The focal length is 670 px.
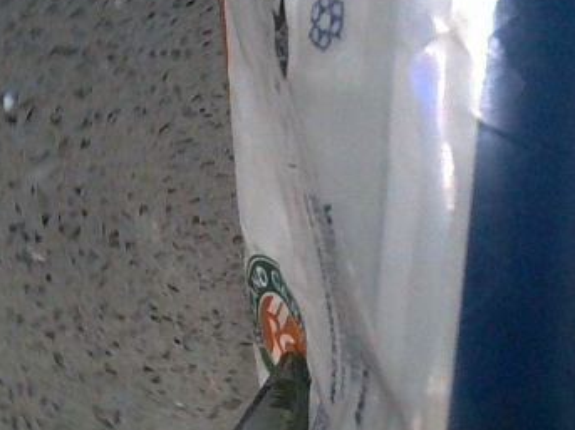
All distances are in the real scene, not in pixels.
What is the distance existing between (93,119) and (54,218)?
2.1 centimetres

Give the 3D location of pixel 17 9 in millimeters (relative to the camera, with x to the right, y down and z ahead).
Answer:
(-52, -40, 130)

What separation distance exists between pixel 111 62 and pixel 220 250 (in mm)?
45

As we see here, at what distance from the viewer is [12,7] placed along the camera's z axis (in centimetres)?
13.0

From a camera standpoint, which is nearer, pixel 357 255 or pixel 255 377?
pixel 357 255

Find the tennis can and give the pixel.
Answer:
[475, 149]

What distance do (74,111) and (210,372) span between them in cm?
6.2

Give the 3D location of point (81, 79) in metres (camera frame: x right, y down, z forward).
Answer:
(-0.041, -0.027, 0.135)

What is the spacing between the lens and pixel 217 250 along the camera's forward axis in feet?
0.478

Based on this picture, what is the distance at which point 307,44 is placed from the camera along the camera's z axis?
66 millimetres

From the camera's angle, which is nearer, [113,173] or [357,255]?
[357,255]

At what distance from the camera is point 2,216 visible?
0.130 m

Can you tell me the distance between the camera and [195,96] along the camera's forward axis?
144mm

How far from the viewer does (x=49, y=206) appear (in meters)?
0.133

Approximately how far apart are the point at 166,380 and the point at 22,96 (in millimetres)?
65

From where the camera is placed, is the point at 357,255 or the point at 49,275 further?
the point at 49,275

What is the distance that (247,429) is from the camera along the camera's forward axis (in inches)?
3.06

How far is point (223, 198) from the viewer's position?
0.146 meters
